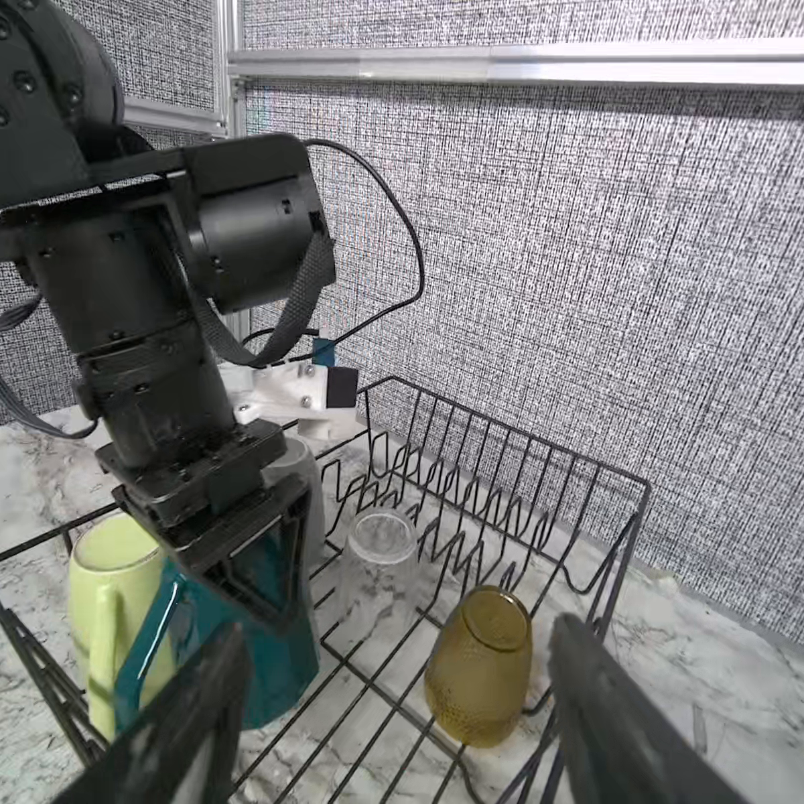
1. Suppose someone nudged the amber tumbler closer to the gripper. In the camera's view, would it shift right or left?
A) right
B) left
B
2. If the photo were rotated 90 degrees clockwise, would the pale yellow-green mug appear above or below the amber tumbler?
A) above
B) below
A
